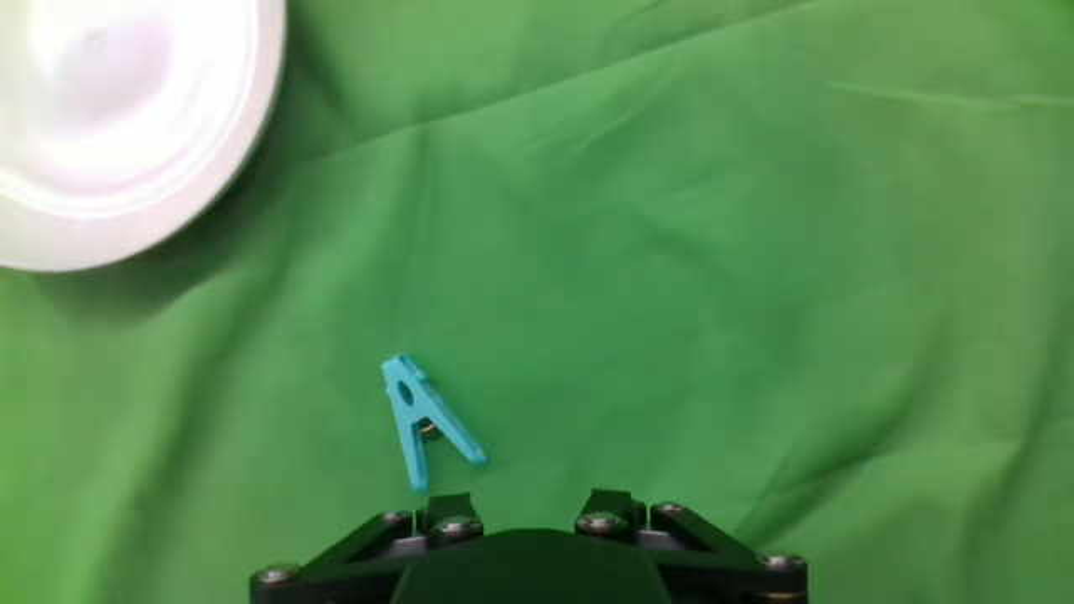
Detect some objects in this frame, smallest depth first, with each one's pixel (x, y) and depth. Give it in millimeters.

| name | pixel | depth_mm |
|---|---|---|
| blue clothespin | [413, 400] | 306 |
| white plate | [121, 121] | 322 |

